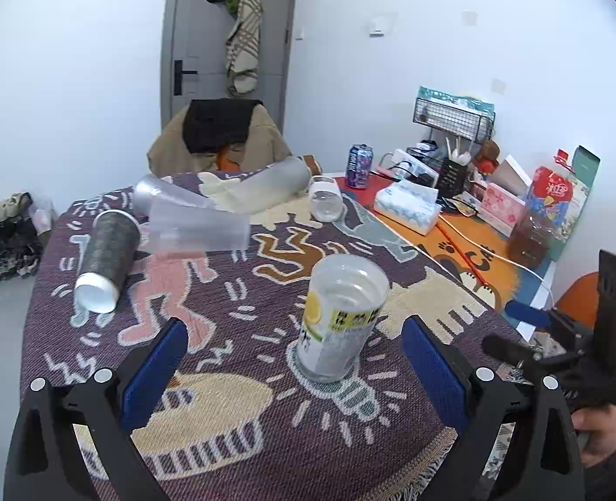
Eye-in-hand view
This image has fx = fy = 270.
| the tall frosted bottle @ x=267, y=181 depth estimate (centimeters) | 54.6 |
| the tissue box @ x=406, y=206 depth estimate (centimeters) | 56.3 |
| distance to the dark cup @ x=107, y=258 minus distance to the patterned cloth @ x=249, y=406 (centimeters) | 4.9 |
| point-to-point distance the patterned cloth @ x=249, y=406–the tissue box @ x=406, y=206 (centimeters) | 49.9 |
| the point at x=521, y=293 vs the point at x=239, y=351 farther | point at x=521, y=293 |
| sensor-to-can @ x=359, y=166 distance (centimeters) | 68.3 |
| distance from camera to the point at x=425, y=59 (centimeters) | 84.7 |
